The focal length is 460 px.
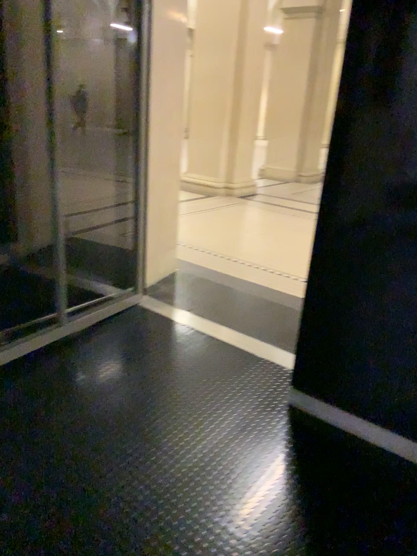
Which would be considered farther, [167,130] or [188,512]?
[167,130]

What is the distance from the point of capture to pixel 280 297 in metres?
3.54

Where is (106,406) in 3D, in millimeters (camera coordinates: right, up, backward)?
(-494, -655, -2254)

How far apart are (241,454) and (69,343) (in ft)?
4.30

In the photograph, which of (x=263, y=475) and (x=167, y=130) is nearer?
(x=263, y=475)

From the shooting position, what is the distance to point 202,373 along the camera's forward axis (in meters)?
2.53

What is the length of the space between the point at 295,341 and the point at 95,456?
1.06 metres

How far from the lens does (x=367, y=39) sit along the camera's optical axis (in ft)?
5.57

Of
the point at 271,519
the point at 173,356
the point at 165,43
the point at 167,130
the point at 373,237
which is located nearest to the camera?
the point at 271,519

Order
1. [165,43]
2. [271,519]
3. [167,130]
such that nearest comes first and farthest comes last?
[271,519]
[165,43]
[167,130]

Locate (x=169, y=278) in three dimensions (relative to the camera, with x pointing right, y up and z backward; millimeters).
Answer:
(-315, -50, -3807)

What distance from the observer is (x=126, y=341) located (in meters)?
2.82

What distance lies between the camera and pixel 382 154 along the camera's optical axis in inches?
69.9

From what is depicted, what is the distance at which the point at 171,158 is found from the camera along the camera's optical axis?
3.48 metres

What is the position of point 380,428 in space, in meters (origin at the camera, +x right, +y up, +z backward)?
(0.76, -0.68, -2.03)

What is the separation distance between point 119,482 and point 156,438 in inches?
10.6

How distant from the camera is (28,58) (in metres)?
2.26

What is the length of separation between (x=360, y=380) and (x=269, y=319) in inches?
46.7

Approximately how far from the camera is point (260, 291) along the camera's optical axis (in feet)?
12.0

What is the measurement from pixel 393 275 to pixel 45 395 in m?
1.71

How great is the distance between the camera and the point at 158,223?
11.7 ft

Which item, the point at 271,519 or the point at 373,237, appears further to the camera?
the point at 373,237

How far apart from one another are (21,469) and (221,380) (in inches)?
41.4
